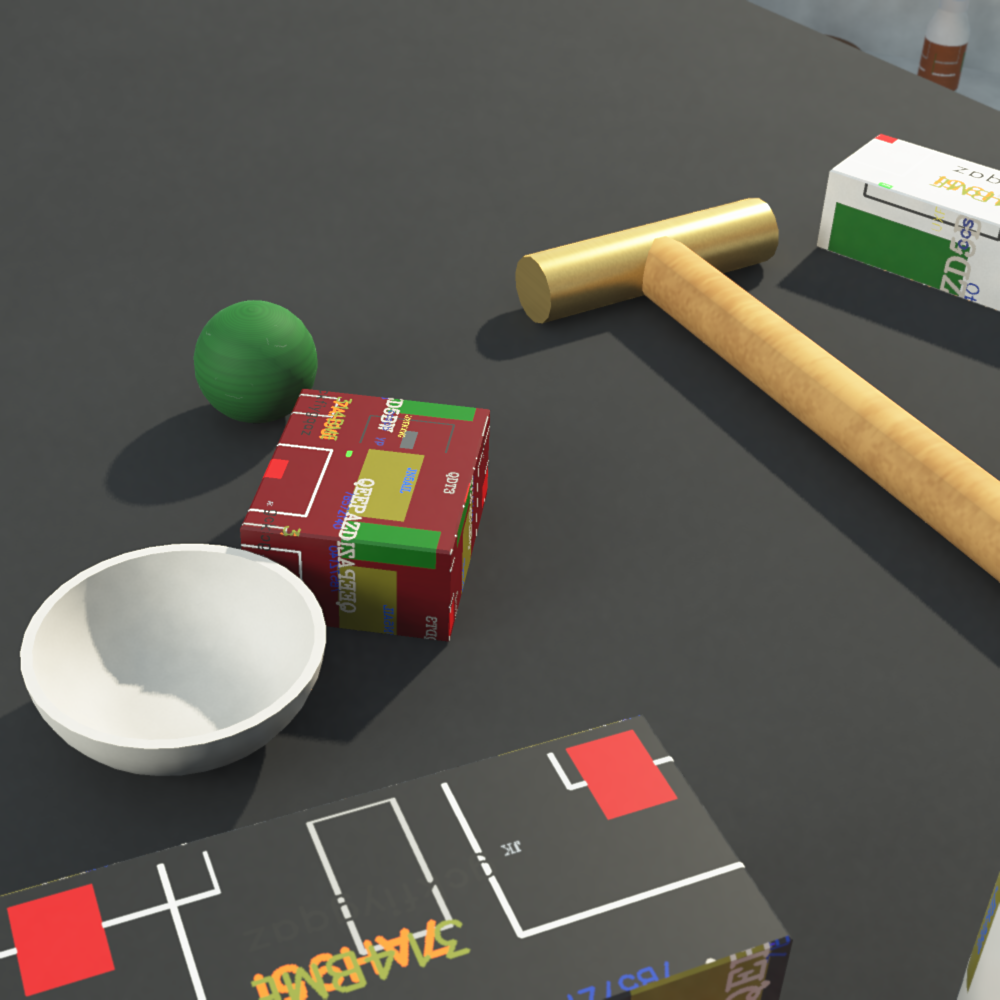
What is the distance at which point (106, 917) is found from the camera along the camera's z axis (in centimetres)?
32.3

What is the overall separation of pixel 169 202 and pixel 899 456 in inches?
13.51

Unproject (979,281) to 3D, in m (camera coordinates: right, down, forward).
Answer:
(0.193, -0.088, 0.646)

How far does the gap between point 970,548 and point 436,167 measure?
33.3cm

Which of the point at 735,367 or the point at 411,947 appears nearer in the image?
the point at 411,947

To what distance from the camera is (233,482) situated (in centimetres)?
54.0

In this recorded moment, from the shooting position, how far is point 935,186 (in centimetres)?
65.3

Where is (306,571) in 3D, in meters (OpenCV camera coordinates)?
(-0.057, 0.021, 0.471)

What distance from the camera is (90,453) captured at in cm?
55.0

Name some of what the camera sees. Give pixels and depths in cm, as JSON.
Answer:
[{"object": "ball", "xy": [254, 361], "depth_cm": 53.8}, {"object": "box", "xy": [375, 508], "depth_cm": 47.4}]

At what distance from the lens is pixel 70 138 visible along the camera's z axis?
744 mm

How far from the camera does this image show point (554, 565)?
0.51m

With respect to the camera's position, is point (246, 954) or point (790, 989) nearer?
point (246, 954)

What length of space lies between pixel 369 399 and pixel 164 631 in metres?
0.10

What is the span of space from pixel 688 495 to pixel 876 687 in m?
0.10

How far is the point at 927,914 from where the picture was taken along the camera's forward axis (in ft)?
1.33

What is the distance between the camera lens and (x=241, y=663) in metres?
0.46
